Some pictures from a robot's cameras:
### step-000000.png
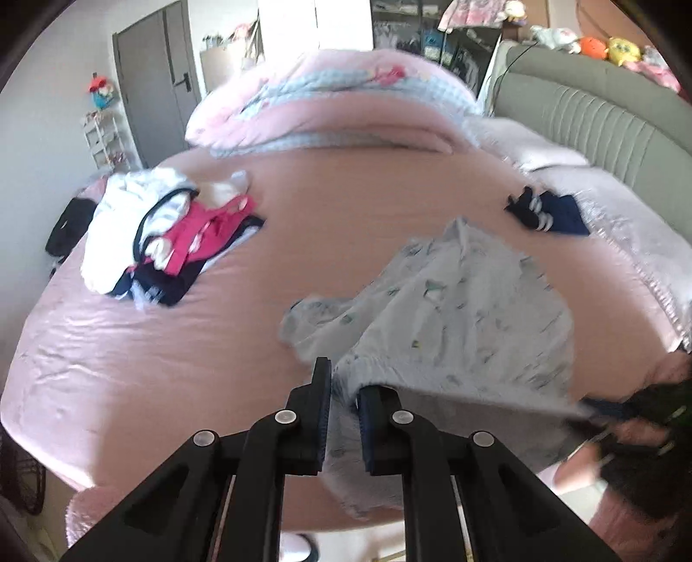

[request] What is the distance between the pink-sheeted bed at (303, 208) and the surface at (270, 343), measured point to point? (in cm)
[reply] 26.8
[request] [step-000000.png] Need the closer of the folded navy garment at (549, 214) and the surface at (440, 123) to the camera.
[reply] folded navy garment at (549, 214)
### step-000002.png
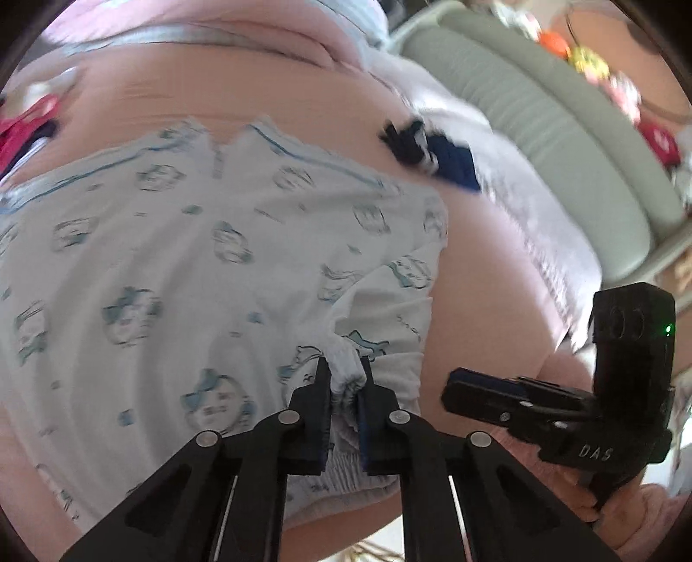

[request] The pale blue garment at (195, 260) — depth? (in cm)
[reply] 14.5
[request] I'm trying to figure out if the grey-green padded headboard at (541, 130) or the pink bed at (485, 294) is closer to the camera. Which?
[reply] pink bed
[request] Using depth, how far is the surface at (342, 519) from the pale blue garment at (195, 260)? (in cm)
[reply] 18.1
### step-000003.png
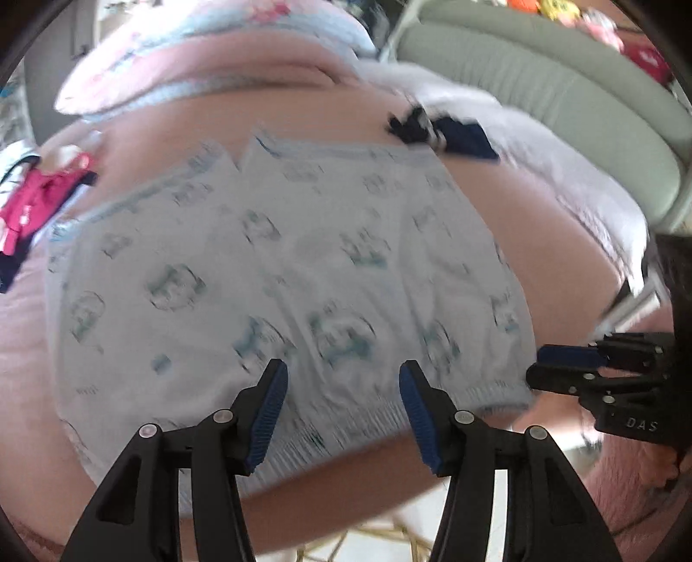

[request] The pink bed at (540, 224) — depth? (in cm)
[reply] 26.4
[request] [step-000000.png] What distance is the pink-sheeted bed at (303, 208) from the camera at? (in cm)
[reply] 43.8
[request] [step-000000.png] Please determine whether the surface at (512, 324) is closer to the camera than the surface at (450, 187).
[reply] yes
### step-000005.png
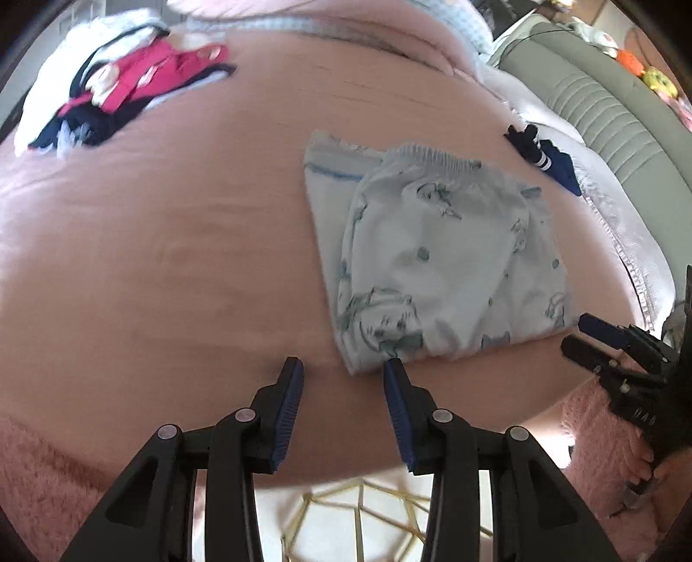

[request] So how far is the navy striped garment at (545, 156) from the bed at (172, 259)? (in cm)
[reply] 56.4
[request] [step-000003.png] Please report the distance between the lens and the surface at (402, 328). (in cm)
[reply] 14.9
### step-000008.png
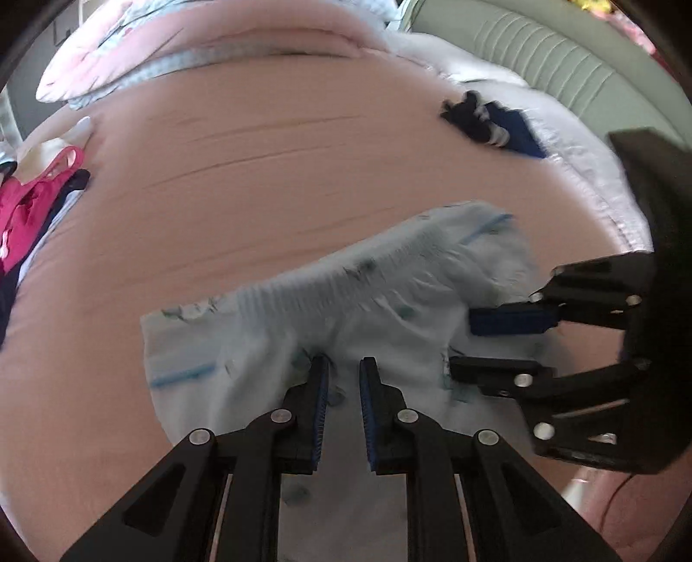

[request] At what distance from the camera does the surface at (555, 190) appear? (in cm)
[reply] 26.9
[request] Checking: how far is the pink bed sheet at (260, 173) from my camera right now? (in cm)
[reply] 19.1
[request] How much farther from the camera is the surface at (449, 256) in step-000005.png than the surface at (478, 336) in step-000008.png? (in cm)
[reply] 2.7
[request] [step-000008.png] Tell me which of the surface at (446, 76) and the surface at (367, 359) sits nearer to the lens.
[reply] surface at (367, 359)
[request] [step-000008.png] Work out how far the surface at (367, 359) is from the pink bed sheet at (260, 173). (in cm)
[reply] 16.8
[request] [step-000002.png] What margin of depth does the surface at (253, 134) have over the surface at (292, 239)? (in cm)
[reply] 4.1
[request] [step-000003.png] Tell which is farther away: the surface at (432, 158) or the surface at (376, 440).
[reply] surface at (432, 158)
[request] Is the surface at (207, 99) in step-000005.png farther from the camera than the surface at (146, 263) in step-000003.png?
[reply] yes
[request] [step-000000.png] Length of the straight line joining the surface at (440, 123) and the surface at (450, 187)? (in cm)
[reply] 30.1
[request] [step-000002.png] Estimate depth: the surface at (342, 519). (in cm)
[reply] 11.7
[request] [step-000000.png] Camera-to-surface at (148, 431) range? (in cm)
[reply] 18.6
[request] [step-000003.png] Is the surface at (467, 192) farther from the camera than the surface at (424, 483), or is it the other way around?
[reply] surface at (467, 192)
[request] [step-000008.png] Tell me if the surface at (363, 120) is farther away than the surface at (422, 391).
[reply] yes
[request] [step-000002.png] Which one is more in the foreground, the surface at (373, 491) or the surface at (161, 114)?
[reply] surface at (373, 491)
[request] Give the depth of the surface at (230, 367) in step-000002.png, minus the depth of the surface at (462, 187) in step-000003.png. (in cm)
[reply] -14.3
